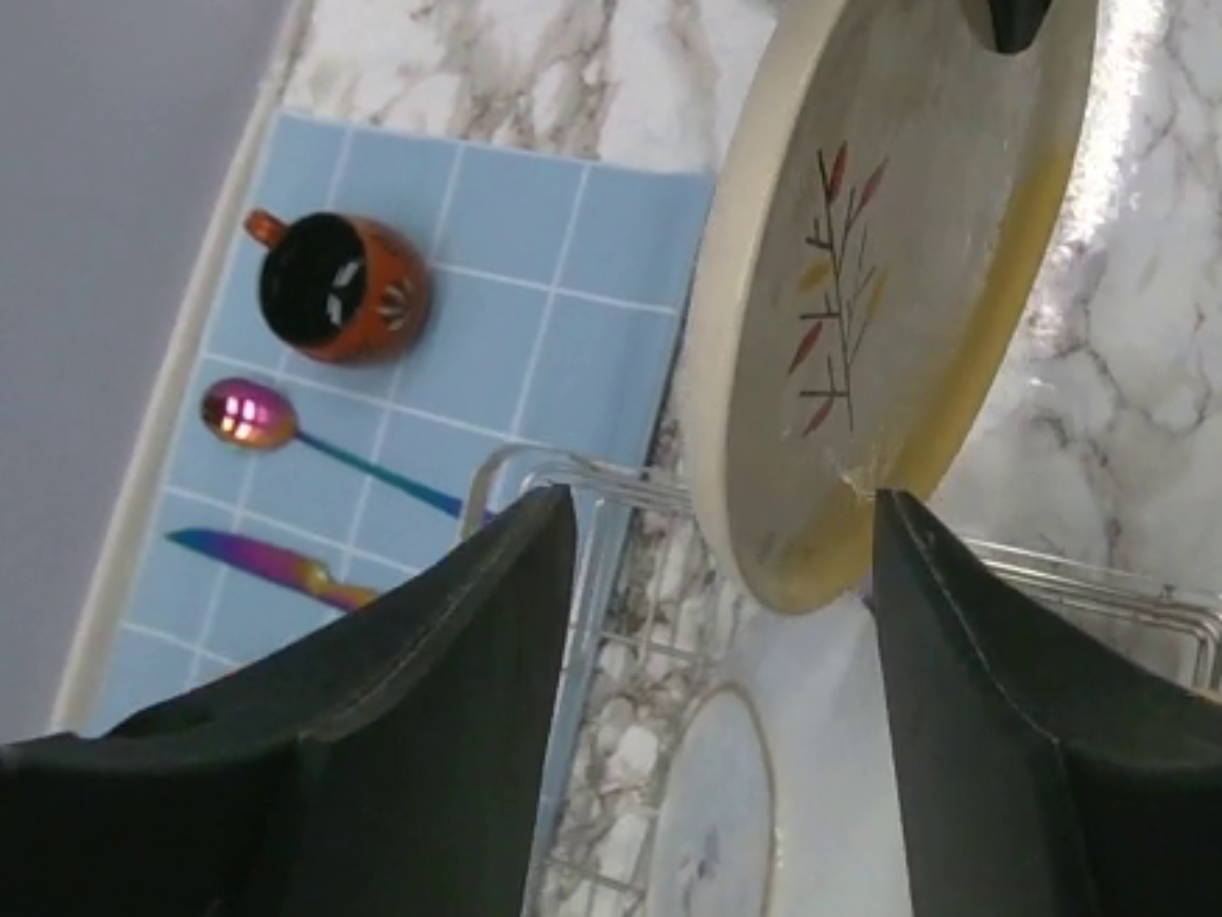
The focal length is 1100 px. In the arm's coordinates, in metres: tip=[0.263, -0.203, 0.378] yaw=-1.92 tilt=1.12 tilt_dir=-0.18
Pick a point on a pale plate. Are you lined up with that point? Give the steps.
Pale plate: pixel (893, 180)
Where the gripper would land if lowered straight down: (1027, 582)
Gap right in the image ≈ 0.004 m
Gap up in the image ≈ 0.085 m
Image right, in the arm's axes = (cos(yaw), sin(yaw)) = (cos(-1.92), sin(-1.92)) = (-0.342, -0.940)
Image up, in the arm's axes = (-sin(yaw), cos(yaw)) = (0.940, -0.342)
Move = gap right * image right + gap up * image up = 0.004 * (-0.342, -0.940) + 0.085 * (0.940, -0.342) = (0.079, -0.033) m
Target = tip + move = (0.263, -0.203) + (0.079, -0.033) = (0.342, -0.236) m
Distance to move = sqrt(0.079^2 + (-0.033)^2) = 0.086 m
Lined up (within 0.02 m)? 0.086 >= 0.02, so no
